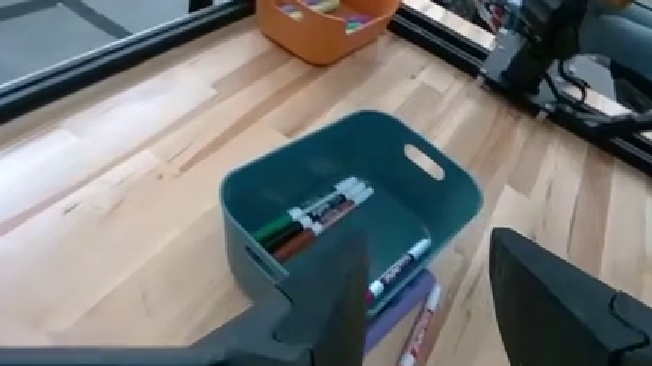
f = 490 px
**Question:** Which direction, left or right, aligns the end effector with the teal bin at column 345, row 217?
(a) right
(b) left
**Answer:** b

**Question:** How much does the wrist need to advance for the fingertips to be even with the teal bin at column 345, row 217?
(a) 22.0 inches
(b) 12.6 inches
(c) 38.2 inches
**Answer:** b

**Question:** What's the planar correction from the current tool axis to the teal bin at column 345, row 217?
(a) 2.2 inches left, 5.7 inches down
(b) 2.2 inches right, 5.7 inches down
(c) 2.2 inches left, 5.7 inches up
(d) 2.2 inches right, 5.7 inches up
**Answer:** a

